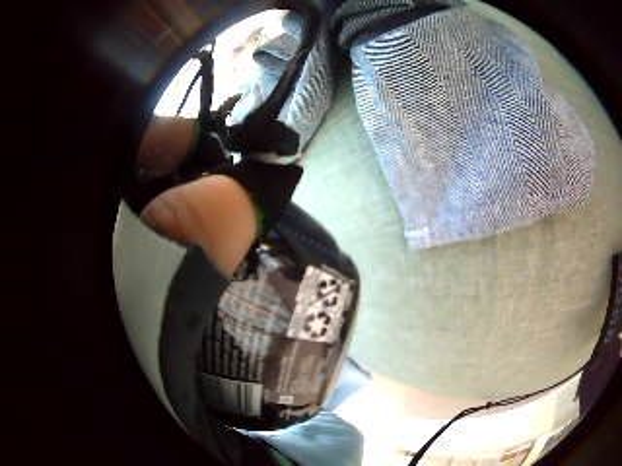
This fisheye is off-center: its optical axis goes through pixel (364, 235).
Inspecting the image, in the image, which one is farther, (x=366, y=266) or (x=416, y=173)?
(x=366, y=266)

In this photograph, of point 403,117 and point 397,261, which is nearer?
point 403,117

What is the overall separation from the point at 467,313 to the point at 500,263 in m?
0.05

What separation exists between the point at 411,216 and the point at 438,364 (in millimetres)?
166

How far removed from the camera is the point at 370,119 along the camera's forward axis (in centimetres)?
8.3

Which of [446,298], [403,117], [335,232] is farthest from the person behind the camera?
[335,232]

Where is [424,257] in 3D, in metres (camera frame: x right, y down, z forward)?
(0.043, 0.016, 0.108)

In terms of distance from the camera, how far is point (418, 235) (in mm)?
101

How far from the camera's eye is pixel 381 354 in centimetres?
16.7

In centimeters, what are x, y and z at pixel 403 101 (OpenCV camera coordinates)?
(2.2, -7.5, 6.7)

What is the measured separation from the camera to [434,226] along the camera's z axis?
0.09m

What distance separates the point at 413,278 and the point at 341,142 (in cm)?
12.6

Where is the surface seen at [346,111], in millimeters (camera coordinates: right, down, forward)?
(-15, -105, 108)

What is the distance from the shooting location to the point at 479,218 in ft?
0.25

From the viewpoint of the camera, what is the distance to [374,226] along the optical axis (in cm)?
12.4

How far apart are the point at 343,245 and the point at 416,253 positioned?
0.224 ft

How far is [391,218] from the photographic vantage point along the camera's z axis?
0.375 ft

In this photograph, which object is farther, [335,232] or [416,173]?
[335,232]

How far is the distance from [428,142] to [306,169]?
12.4cm

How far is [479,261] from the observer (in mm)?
88

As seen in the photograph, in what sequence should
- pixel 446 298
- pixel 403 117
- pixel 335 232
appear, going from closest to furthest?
pixel 403 117 < pixel 446 298 < pixel 335 232

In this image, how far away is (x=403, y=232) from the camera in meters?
0.11

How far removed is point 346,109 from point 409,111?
0.07 meters
